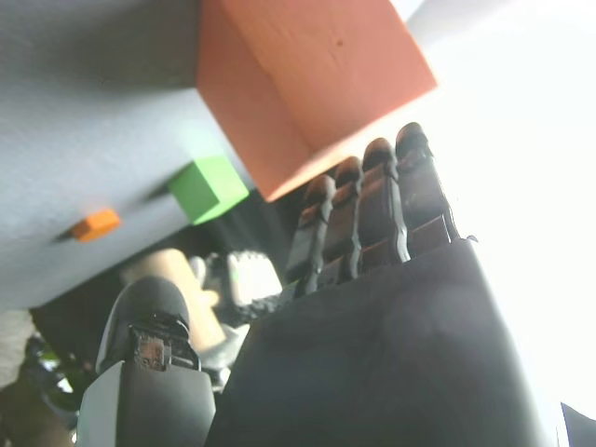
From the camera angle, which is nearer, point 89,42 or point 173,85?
point 89,42

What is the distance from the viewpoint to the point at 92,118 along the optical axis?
190mm

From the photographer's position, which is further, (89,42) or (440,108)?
(440,108)

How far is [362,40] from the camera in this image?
16.8 centimetres

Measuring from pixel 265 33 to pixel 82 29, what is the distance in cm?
8.0

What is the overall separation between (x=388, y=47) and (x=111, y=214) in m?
0.355

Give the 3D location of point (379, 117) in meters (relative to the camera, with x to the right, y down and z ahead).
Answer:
(0.032, -0.064, 0.163)

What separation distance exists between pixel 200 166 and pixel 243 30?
252mm

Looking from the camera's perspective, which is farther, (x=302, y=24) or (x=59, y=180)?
(x=59, y=180)

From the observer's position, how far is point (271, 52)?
14.6 centimetres

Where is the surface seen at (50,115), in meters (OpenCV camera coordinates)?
(-0.148, -0.068, 0.166)

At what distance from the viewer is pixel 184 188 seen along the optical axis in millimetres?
386

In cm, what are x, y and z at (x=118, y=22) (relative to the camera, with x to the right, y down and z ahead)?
(-9.3, -10.0, 14.0)

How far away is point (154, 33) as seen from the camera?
0.158 m

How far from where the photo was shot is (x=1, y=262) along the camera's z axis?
31.3 cm

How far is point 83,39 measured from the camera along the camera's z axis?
13.6cm

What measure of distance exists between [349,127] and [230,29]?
0.243 feet

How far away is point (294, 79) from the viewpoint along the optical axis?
14.8cm

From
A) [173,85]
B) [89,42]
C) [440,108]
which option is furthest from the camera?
[440,108]

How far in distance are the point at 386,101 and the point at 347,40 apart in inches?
1.51

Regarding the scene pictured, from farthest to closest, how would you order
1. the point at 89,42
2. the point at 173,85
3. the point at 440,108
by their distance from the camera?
the point at 440,108 → the point at 173,85 → the point at 89,42

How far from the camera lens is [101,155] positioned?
9.32 inches

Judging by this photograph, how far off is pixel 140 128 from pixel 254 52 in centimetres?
14.0
